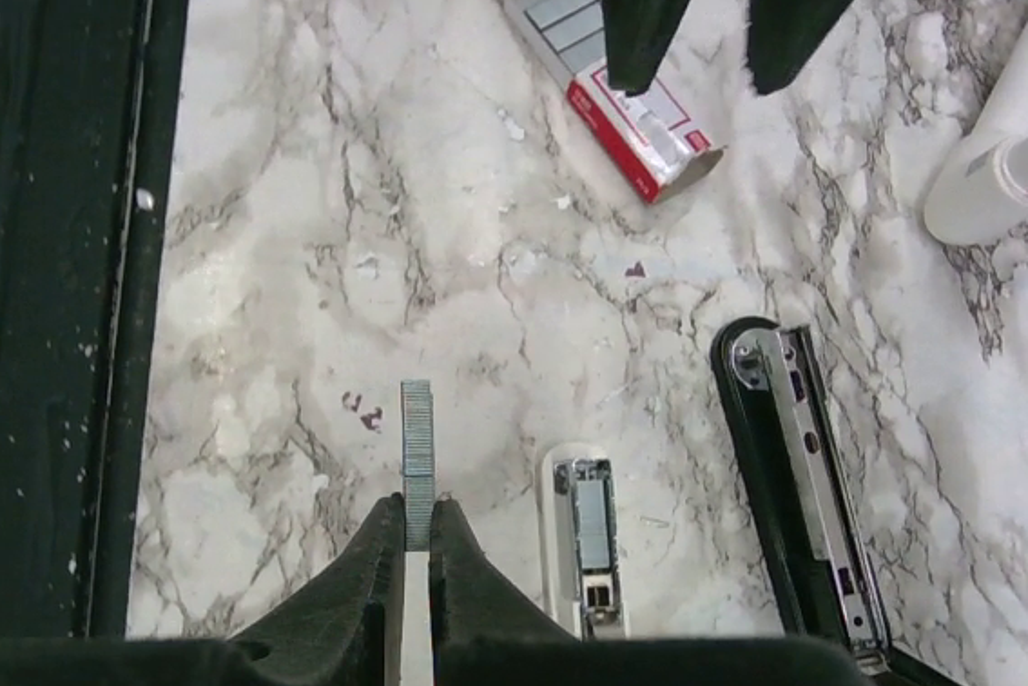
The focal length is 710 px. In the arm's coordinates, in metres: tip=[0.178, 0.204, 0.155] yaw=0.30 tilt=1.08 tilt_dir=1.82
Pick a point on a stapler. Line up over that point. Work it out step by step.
Stapler: at (796, 483)
Going straight down, the gripper lands at: (408, 546)
Gap right in the picture ≈ 0.160 m
Gap up in the picture ≈ 0.023 m
Picture right, in the arm's axes = (cos(yaw), sin(yaw)) = (cos(0.30), sin(0.30)) = (0.955, 0.296)
Picture up, in the arm's axes = (-sin(yaw), cos(yaw)) = (-0.296, 0.955)
Move = gap right · picture right + gap up · picture up = 0.160 · (0.955, 0.296) + 0.023 · (-0.296, 0.955) = (0.146, 0.069) m
Goal = tip + move = (0.178, 0.204) + (0.146, 0.069) = (0.324, 0.273) m
Length of the move = √(0.146² + 0.069²) = 0.161 m
Lined up before moving (within 0.02 m)? 0.161 ≥ 0.02, so no
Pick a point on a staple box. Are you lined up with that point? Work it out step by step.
Staple box: at (639, 120)
Going straight down, the gripper lands at: (408, 546)
Gap right in the picture ≈ 0.102 m
Gap up in the picture ≈ 0.185 m
Picture right, in the arm's axes = (cos(yaw), sin(yaw)) = (cos(0.30), sin(0.30)) = (0.955, 0.296)
Picture up, in the arm's axes = (-sin(yaw), cos(yaw)) = (-0.296, 0.955)
Move = gap right · picture right + gap up · picture up = 0.102 · (0.955, 0.296) + 0.185 · (-0.296, 0.955) = (0.043, 0.207) m
Goal = tip + move = (0.178, 0.204) + (0.043, 0.207) = (0.221, 0.411) m
Length of the move = √(0.043² + 0.207²) = 0.211 m
Lined up (within 0.02 m)? 0.211 ≥ 0.02, so no
